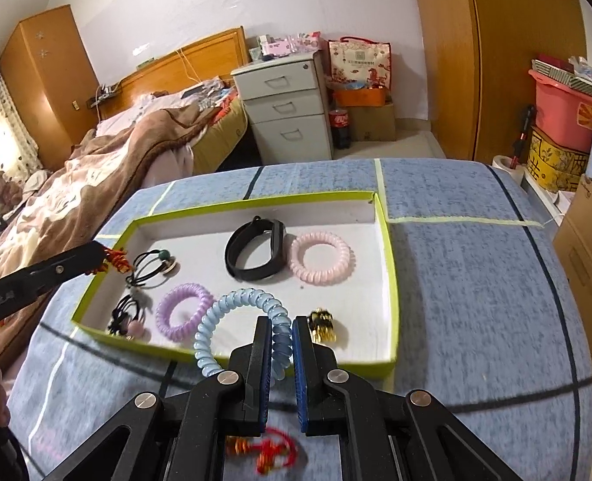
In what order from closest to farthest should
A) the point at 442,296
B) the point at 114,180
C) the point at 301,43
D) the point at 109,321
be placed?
the point at 442,296, the point at 109,321, the point at 114,180, the point at 301,43

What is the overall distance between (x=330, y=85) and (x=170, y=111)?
2.777 ft

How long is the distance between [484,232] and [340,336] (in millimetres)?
168

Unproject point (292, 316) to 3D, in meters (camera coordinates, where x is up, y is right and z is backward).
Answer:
(-0.054, -0.002, -0.186)

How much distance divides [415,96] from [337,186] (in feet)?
5.059

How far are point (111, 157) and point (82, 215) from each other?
600 millimetres

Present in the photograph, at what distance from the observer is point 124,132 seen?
121.7 cm

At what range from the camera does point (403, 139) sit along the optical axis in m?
1.438

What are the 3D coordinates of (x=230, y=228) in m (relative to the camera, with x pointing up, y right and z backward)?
(0.012, -0.067, -0.269)

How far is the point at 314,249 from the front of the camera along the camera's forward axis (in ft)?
0.751

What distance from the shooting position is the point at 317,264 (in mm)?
217

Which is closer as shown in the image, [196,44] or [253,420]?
[253,420]

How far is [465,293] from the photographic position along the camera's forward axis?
17.0 centimetres

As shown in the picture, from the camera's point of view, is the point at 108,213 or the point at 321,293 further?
the point at 108,213

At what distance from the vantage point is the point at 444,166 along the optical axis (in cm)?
28.6

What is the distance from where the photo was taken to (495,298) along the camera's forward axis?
0.158m

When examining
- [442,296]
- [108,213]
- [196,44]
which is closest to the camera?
[442,296]

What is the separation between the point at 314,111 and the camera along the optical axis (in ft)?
3.864

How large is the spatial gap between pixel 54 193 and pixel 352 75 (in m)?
1.679

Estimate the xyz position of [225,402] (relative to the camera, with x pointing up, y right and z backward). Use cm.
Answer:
(-4.5, -1.9, -6.3)

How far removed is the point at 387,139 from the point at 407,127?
25.0 cm

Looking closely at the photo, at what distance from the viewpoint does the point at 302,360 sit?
8.1 cm

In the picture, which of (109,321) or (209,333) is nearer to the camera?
(209,333)
